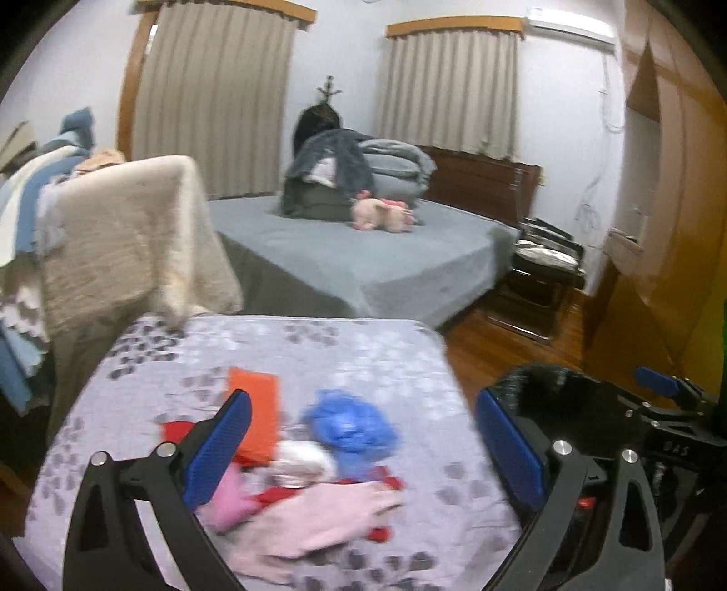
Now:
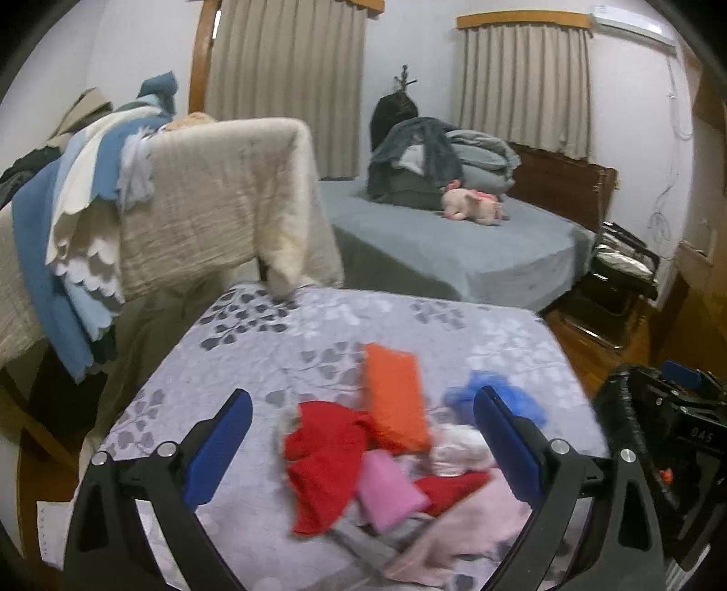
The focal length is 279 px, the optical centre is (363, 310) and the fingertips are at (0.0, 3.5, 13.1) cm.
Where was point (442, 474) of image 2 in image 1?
[286, 485]
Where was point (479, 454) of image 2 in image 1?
[314, 468]
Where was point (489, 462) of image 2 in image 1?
[328, 475]
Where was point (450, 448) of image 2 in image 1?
[285, 463]
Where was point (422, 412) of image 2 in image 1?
[274, 429]
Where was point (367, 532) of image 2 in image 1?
[216, 531]
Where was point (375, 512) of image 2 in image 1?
[215, 516]
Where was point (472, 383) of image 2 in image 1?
[322, 401]
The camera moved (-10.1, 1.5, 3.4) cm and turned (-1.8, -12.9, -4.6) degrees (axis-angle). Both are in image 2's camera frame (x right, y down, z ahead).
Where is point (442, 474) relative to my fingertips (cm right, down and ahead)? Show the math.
Same point in image 1: (286, 485)
Lens distortion: too large to triangulate
Depth: about 20.0 cm
Right of the camera: about 6.8 cm
Down from the camera: about 13.9 cm
Offset = (right, down, depth) - fingertips = (6.8, 13.9, 20.0) - (0.0, 3.5, 13.1) = (6.8, 10.4, 6.9) cm
Would closing now pinch that exact spot? no
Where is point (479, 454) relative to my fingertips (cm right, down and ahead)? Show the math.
Same point in image 1: (314, 468)
Lens distortion: too large to triangulate
Depth: about 19.4 cm
Right of the camera: about 9.6 cm
Down from the camera: about 11.9 cm
Offset = (right, down, depth) - fingertips = (9.6, 11.9, 19.4) - (0.0, 3.5, 13.1) = (9.6, 8.4, 6.3) cm
Would closing now pinch that exact spot? no
